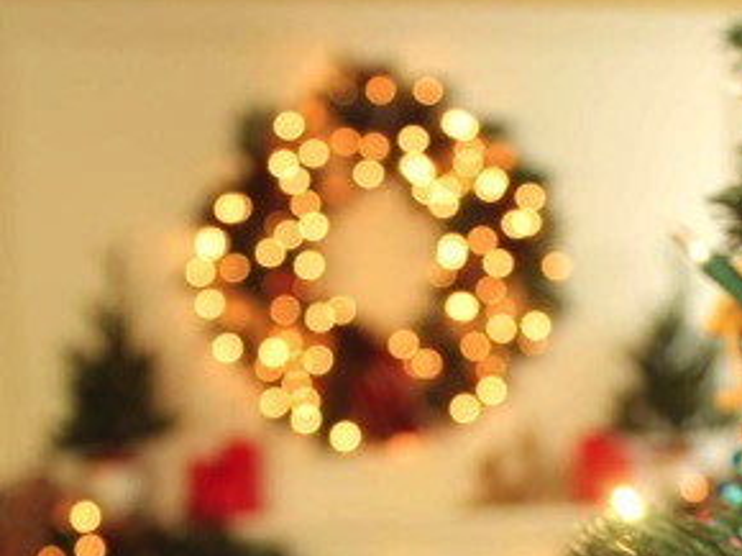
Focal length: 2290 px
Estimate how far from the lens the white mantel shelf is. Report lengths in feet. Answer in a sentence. From the viewpoint of this photo, the white mantel shelf is 12.4 ft away.
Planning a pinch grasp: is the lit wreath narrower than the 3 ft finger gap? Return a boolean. True
